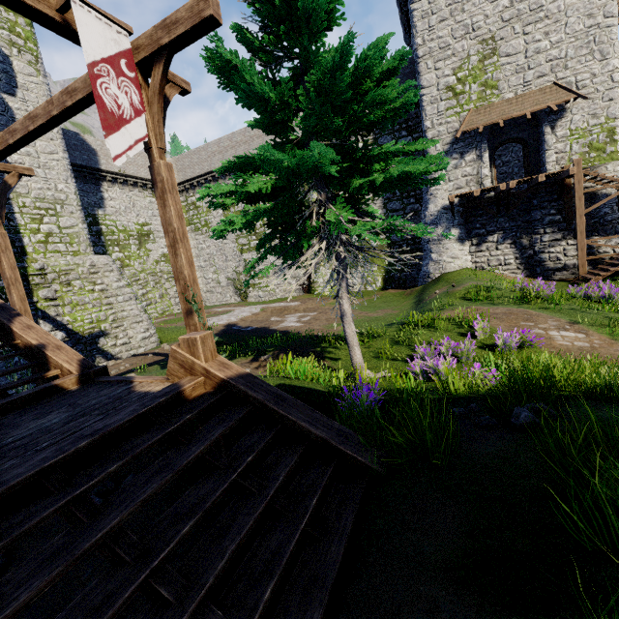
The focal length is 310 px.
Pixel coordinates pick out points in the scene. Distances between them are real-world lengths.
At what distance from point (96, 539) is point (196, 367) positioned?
216cm

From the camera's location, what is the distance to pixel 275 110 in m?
6.71

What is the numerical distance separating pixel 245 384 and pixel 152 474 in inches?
56.9

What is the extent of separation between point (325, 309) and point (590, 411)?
1982cm

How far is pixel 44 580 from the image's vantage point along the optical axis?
1867 millimetres

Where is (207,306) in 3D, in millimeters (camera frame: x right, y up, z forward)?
(-10442, 346, 31672)

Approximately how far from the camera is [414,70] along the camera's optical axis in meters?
22.1

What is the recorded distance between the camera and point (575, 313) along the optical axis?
1029cm

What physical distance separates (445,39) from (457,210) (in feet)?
33.6

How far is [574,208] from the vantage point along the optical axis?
18125 millimetres

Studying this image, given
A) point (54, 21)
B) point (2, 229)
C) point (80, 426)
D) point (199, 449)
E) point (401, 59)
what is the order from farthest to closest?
point (2, 229), point (401, 59), point (54, 21), point (80, 426), point (199, 449)

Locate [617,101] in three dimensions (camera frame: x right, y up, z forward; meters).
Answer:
(16.58, 11.22, 16.66)

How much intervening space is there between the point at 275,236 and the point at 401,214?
18974mm

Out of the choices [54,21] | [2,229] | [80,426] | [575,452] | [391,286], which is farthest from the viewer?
[391,286]

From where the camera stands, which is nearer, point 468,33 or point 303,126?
point 303,126

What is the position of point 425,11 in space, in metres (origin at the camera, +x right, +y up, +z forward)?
(7.15, 18.47, 19.16)

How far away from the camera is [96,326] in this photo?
15.7 m

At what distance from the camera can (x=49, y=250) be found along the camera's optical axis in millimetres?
15109

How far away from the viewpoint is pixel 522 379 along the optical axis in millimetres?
4117

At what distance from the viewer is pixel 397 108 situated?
6418mm

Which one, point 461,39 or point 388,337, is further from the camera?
point 461,39

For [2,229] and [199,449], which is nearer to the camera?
[199,449]

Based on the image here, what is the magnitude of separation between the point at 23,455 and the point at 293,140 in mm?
7433
